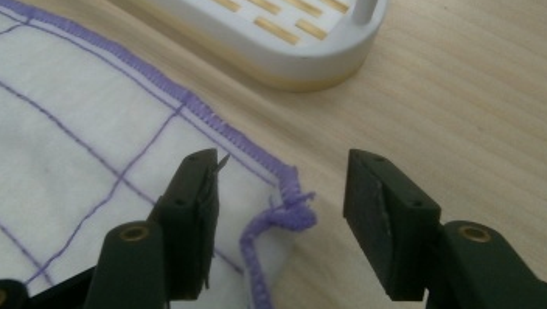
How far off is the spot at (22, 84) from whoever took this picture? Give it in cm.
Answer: 14.9
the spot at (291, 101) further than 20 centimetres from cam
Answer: No
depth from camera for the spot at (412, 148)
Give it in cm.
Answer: 14.1
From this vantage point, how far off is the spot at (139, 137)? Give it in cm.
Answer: 14.1
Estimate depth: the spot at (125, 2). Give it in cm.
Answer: 16.7
